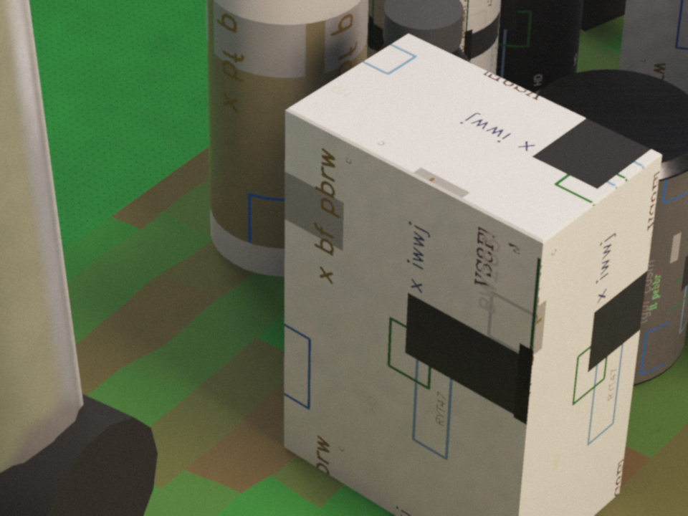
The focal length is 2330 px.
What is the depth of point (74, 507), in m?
0.725
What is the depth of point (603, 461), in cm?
86.1
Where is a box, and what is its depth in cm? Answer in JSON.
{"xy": [461, 289], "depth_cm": 78.7}
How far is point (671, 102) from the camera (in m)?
0.900
